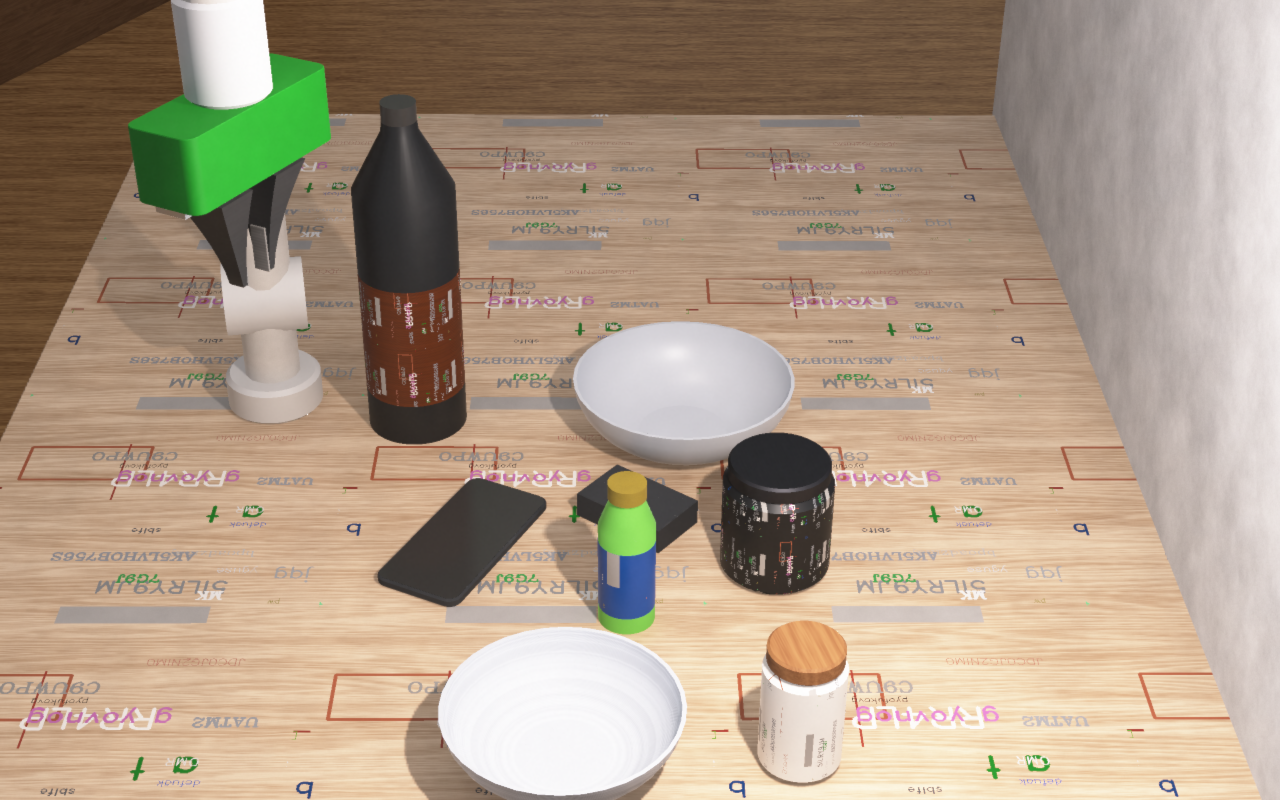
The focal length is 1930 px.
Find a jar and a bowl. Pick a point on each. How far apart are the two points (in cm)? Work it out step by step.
Jar: pixel (777, 513), depth ≈ 149.4 cm
Bowl: pixel (682, 390), depth ≈ 178.2 cm
Offset across the image ≈ 11.8 cm
Depth offset = 178.2 - 149.4 = 28.8 cm
Total distance = sqrt(offset across the image^2 + depth offset^2) = sqrt(11.8^2 + 28.8^2) = 31.1 cm
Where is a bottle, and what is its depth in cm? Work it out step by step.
Location: (626, 556)
Opposite edges: (598, 552), (655, 552)
Span in pixels = 655 - 598 = 57 px
Physical span ≈ 4.3 cm
Distance = focal length * physical span / span in pixels = 1930 * 4.3 / 57 = 145.6 cm
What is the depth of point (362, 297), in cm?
166.3
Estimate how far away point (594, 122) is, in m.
2.29
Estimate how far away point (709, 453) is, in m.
1.64
